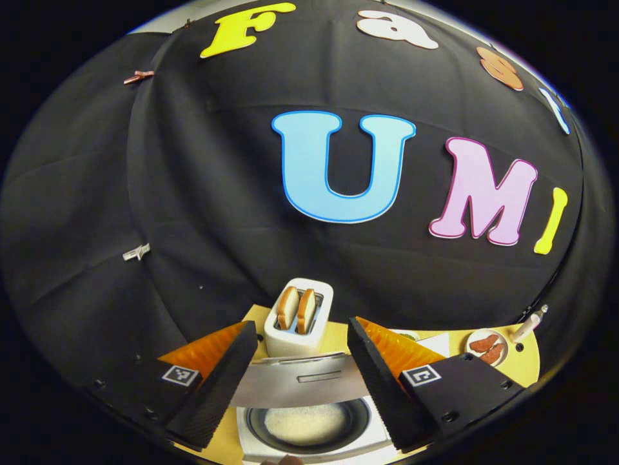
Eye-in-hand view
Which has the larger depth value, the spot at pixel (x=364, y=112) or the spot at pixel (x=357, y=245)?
spot at pixel (x=357, y=245)
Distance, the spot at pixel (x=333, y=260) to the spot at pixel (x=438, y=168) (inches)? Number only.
15.3
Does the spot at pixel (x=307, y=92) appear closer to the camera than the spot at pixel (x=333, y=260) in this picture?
Yes.
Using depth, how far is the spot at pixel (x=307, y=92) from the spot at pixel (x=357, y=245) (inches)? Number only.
17.8
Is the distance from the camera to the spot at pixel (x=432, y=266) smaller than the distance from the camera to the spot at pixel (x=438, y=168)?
No.
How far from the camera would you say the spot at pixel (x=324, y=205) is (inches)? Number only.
19.5
